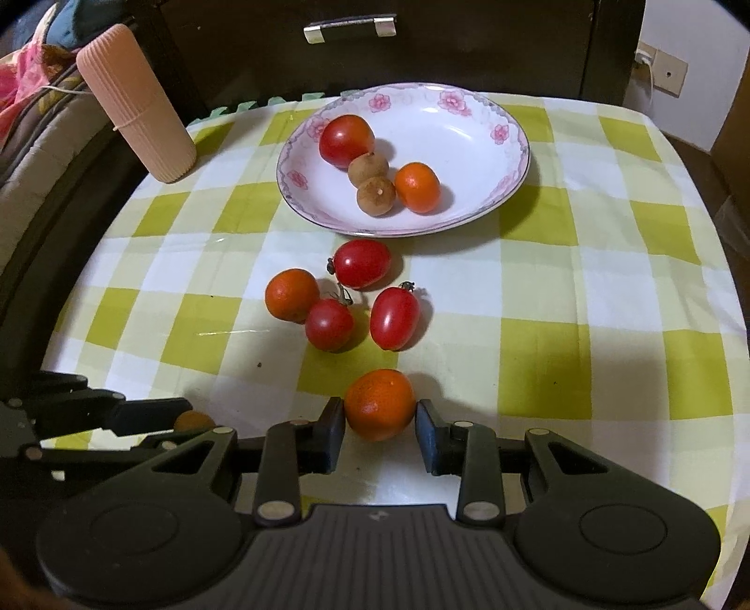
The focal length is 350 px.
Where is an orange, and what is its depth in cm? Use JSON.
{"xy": [292, 295], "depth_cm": 19.4}
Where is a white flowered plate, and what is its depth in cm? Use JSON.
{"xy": [474, 126], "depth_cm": 24.4}
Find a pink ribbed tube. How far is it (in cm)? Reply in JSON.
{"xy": [138, 103], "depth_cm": 21.0}
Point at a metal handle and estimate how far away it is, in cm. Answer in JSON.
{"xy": [349, 28], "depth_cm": 23.5}
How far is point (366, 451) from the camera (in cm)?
17.4
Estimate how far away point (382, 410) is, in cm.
13.0
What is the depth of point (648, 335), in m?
0.167
